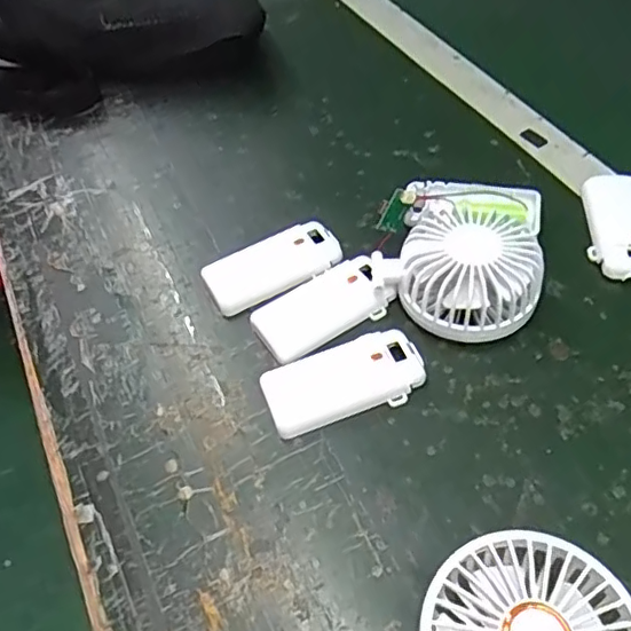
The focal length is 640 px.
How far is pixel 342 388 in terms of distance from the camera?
36.7cm

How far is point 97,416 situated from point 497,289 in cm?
24.8

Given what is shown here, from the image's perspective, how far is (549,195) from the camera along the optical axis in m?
0.470

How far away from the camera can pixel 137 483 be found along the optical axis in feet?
1.154

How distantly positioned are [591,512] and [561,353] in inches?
3.96

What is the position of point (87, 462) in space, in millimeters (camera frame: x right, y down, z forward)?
(-129, 83, 363)

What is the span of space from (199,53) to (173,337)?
0.316 meters

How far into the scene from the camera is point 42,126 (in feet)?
1.920

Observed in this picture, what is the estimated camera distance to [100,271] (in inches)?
18.11

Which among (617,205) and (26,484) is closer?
(617,205)

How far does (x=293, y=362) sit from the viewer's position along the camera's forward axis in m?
0.383

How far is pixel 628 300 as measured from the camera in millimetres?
410

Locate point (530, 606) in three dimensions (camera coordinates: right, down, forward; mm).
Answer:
(85, 114, 248)

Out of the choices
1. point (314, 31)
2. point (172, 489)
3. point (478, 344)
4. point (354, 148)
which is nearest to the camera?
point (172, 489)

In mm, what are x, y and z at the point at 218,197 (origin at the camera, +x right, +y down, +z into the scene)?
(-76, -92, 505)

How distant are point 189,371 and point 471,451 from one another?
0.176m

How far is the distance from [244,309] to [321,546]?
164 mm

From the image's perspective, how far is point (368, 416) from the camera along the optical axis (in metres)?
0.367

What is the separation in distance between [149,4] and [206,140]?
0.529 feet

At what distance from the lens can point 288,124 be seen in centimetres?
56.5

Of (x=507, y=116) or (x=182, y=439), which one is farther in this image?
(x=507, y=116)

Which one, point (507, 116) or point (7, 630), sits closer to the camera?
point (507, 116)

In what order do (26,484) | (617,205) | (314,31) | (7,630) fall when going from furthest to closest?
(26,484), (7,630), (314,31), (617,205)
